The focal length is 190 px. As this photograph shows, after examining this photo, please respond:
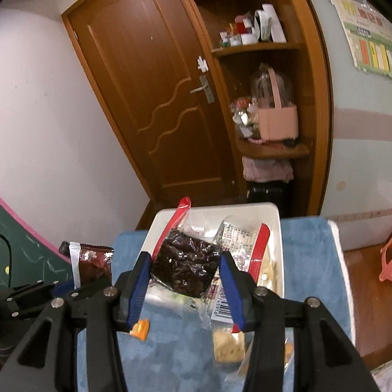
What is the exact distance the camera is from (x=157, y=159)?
1.490 m

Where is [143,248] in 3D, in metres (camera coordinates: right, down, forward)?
(-0.125, 0.125, 0.421)

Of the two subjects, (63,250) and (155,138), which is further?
(155,138)

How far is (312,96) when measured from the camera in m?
0.436

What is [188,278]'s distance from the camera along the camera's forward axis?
104 mm

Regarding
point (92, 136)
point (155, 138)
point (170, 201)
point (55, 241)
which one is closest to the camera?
point (55, 241)

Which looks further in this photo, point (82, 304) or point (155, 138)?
point (155, 138)

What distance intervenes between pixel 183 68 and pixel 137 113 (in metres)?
0.483

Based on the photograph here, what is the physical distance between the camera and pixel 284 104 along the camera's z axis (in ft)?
2.058

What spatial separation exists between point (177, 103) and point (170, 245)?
1.237 meters

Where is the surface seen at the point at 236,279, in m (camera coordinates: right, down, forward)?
(0.020, 0.040, 0.081)

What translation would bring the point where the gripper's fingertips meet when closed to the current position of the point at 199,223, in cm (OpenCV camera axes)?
(1.7, 3.2, 37.5)

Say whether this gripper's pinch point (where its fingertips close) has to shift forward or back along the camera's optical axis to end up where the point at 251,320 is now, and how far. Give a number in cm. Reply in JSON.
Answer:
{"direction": "back", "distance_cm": 6.8}

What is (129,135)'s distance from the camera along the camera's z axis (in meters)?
1.372

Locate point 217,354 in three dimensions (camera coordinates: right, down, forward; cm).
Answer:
(4.5, 28.3, 23.9)

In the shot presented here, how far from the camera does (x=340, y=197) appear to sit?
0.655 m

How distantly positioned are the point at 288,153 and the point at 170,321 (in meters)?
0.685

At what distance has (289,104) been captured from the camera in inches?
24.63

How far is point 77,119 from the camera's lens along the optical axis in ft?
3.211

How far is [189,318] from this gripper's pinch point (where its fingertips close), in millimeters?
304

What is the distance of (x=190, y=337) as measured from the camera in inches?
11.81

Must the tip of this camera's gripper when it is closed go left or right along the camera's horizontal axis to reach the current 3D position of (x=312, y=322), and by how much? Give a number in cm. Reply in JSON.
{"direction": "right", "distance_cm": 5.4}

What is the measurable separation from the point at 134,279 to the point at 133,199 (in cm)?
153.2

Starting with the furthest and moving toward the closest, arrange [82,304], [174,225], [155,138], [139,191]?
[139,191], [155,138], [174,225], [82,304]

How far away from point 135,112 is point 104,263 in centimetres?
132.1

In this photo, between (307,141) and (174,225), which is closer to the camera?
(174,225)
